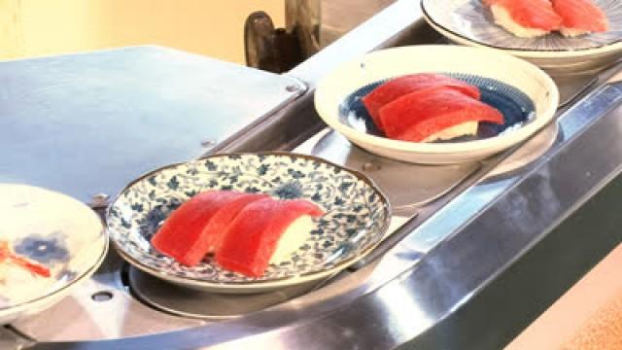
1. What depth would a depth sensor at the camera report for the blue interior plate located at column 489, row 93? Report lengths in inches. Number only.
42.2
2. Let me know the depth of the red tuna slice located at column 432, row 113. Report lengths in inches. Number only.
39.5
3. How far away does the round dish located at column 255, row 176 sit from the point where this was shot? Report lengths in inches. Number only.
37.9
4. Can you tell how far the spot at pixel column 414, row 206 is from the camera? Report lengths in inches. Number only.
38.2
5. From this vantage point, how far off is the spot at pixel column 472, row 166? Report lengths in inches. Number only.
40.0
6. how far between the blue interior plate located at column 489, row 93 and the red tuna slice located at column 432, row 113
Report lengths in inches. Number only.
3.2
